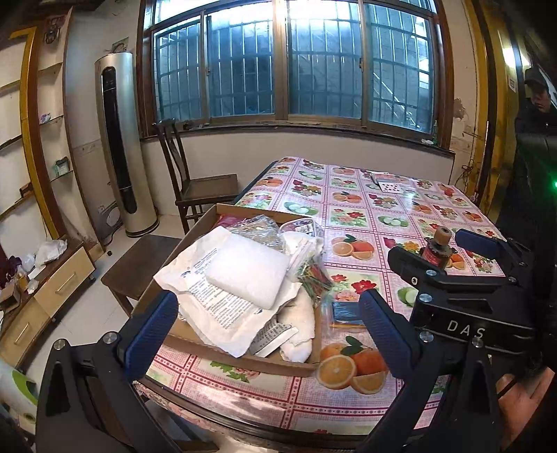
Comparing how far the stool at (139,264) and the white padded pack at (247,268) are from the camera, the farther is the stool.
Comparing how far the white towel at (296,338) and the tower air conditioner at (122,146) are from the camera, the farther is the tower air conditioner.
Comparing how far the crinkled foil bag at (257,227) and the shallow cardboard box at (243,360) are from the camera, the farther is the crinkled foil bag.
